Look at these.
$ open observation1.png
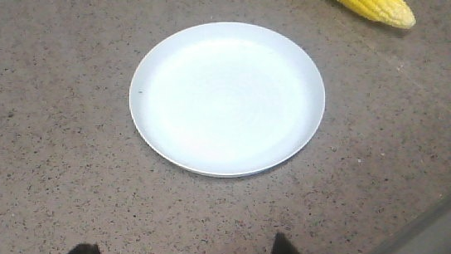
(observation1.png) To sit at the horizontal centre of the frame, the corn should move left.
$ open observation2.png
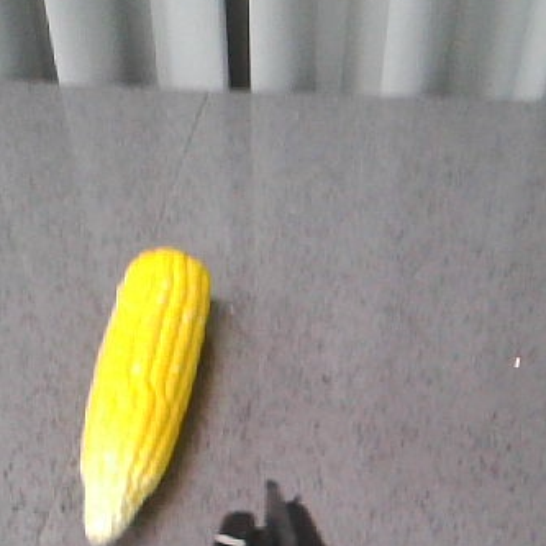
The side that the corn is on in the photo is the left.
